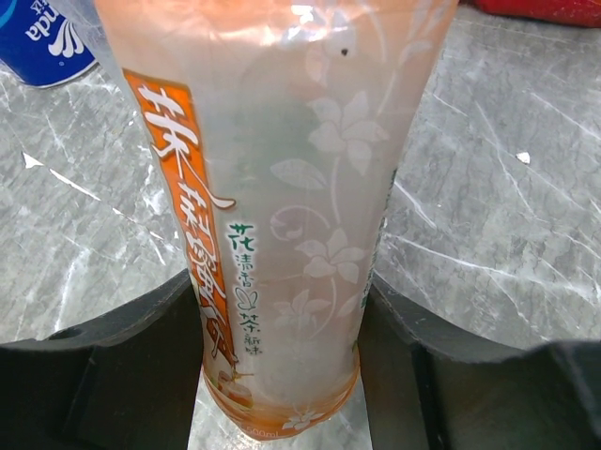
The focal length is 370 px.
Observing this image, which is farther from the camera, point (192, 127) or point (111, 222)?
point (111, 222)

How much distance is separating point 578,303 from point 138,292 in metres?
0.269

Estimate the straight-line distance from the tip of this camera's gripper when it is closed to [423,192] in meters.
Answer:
0.138

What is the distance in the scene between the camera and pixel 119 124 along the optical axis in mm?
312

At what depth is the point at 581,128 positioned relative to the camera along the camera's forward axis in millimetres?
250

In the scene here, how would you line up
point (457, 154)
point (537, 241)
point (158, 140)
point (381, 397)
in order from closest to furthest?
point (158, 140) < point (381, 397) < point (537, 241) < point (457, 154)

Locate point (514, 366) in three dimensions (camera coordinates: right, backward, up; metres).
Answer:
(0.025, -0.042, -0.016)

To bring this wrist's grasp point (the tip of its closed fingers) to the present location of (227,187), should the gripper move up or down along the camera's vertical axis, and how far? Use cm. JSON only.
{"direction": "up", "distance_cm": 2.5}

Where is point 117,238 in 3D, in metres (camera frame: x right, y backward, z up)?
(-0.132, -0.265, -0.008)

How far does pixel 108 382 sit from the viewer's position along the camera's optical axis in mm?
67

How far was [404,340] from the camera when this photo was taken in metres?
0.076

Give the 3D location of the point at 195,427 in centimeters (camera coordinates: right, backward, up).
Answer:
(-5.9, -20.6, -11.4)

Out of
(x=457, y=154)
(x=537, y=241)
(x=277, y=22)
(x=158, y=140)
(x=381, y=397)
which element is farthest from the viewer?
(x=457, y=154)

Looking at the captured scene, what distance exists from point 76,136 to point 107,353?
31.0cm

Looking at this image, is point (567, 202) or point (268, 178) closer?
point (268, 178)

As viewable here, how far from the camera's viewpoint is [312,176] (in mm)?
67

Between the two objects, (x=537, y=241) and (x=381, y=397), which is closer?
(x=381, y=397)

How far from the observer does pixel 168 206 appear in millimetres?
270

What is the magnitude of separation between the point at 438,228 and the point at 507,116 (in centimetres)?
10.4

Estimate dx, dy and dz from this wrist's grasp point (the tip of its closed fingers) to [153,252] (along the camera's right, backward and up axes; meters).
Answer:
(-0.096, -0.107, 0.000)

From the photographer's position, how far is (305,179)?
0.068 meters

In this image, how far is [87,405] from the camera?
0.062m

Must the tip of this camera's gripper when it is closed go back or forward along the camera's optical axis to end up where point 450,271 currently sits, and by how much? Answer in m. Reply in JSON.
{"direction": "forward", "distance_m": 0.074}

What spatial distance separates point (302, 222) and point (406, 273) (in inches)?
6.63

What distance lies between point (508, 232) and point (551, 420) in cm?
21.8

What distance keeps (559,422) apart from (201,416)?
21.1cm

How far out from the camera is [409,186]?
250mm
